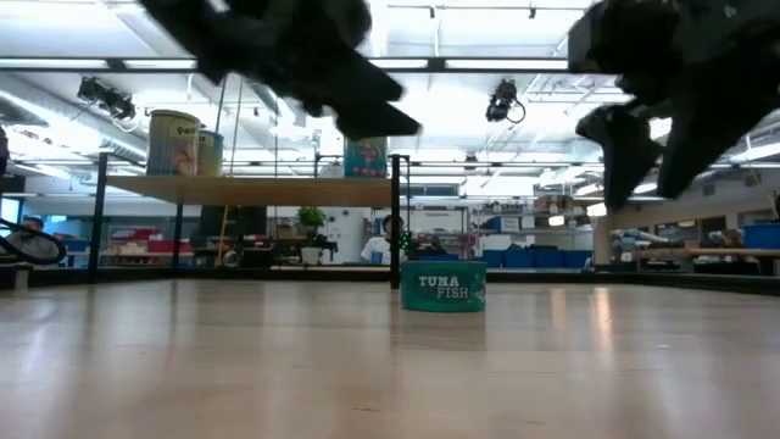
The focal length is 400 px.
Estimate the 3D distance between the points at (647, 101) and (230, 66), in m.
0.359
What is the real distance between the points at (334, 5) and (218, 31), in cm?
11.2
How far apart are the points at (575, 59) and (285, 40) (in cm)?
21.5
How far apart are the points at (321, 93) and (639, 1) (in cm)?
22.0
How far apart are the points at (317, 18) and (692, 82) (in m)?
0.243
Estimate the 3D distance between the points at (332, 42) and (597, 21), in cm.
18.5
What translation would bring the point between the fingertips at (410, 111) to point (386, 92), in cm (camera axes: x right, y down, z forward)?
-1.9, -0.4, -3.7
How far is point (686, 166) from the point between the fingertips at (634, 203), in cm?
4.3
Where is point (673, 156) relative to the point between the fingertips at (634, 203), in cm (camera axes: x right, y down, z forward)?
0.2, -2.7, -3.6
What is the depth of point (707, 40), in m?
0.221
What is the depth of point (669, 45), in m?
0.262
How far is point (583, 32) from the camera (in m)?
0.285
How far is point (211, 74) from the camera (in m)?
0.387
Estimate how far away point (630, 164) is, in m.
0.316
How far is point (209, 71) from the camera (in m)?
0.383
